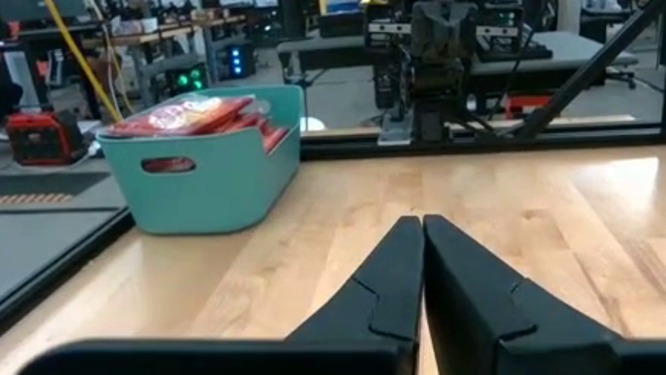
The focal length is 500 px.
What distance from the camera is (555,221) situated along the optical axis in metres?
0.511

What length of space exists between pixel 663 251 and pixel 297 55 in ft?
2.886

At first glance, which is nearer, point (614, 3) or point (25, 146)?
point (25, 146)

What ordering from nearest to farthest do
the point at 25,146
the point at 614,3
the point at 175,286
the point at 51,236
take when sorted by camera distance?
the point at 175,286 < the point at 51,236 < the point at 25,146 < the point at 614,3

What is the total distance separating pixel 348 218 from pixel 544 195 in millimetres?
236

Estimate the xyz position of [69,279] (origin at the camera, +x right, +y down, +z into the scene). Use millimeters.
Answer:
(-259, 90, 522)

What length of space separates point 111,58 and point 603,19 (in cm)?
463.7

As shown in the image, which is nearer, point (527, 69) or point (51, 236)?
point (527, 69)

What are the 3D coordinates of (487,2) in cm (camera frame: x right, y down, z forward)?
(18.4, -22.0, 56.3)

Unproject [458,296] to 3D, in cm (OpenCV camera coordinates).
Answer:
(2.0, 1.7, 7.8)

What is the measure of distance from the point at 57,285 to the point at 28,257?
7.723ft

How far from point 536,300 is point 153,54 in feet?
17.170

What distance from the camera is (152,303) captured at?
1.523ft

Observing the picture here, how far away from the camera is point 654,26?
2.297ft

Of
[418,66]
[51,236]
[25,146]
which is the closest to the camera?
[418,66]

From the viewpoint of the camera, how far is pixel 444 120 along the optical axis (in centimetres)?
75.0

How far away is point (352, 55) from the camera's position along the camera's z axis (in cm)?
109.8

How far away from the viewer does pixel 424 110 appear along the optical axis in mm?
747

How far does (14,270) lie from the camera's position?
2.424 metres

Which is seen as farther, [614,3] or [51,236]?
[614,3]

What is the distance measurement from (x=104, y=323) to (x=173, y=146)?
180mm

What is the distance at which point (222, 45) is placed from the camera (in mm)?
5118

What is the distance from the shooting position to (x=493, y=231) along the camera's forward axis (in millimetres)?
507
